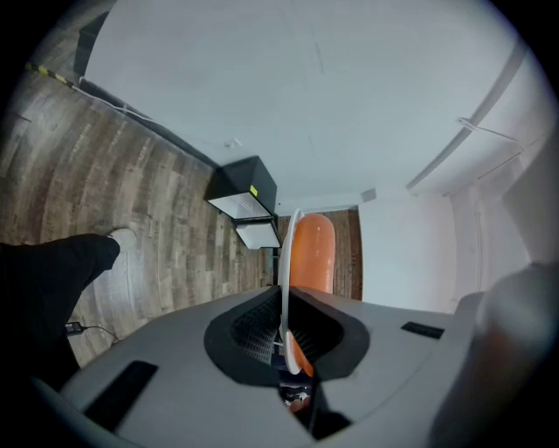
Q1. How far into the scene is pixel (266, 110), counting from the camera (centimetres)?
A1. Roughly 57.9 cm

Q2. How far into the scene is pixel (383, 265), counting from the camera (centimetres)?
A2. Roughly 150.4 cm

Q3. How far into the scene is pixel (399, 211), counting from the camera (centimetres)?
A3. Roughly 148.2 cm

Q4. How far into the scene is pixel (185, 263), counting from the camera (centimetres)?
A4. Roughly 81.6 cm

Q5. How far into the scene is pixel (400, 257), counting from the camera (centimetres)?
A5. Roughly 142.5 cm

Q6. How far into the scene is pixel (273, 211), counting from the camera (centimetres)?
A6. Roughly 118.2 cm

